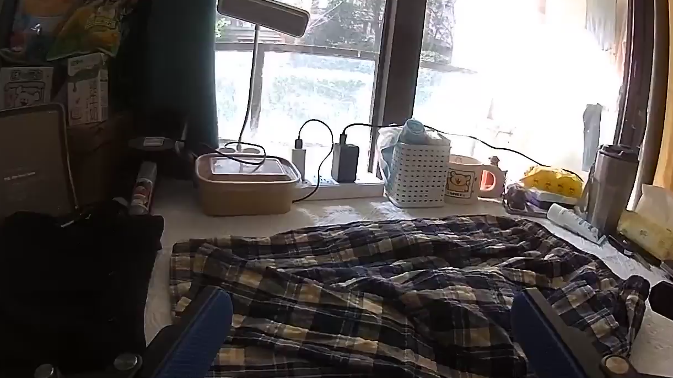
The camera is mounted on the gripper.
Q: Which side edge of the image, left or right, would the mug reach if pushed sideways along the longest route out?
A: Left.
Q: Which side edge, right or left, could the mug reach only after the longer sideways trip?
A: Left.
